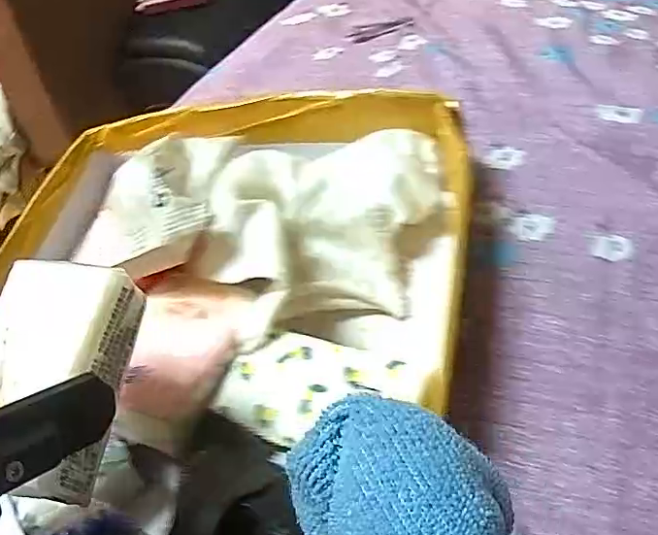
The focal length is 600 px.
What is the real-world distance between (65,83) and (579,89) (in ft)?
3.97

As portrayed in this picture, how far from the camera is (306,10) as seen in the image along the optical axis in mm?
523

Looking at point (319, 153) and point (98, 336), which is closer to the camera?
point (98, 336)

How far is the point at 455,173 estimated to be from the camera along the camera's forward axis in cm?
25.8

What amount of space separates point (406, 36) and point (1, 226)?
1.53m

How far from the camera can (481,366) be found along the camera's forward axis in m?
0.23

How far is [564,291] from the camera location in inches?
9.52

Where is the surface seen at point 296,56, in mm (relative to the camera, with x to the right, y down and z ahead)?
(-29, -168, 453)

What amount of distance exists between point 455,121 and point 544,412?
0.14m

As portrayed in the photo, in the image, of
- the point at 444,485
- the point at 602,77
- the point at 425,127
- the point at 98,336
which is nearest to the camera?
the point at 444,485

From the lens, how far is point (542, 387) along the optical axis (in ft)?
0.70

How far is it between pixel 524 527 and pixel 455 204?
0.13m

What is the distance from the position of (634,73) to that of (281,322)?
295 millimetres

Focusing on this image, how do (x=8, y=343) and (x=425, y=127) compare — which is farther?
(x=425, y=127)

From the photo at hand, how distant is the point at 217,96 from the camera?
42.8cm

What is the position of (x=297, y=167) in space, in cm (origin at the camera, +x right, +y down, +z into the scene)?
(-1.5, -4.5, 26.6)

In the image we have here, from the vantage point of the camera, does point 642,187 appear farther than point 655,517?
Yes

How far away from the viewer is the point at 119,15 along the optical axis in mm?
1304

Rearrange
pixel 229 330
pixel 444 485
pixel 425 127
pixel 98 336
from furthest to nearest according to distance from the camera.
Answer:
pixel 425 127
pixel 229 330
pixel 98 336
pixel 444 485

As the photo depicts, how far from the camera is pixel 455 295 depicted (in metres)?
0.20

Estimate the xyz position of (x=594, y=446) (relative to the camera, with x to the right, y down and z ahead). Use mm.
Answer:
(95, 61, 191)

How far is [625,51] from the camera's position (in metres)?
0.38

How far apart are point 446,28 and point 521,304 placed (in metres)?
0.29
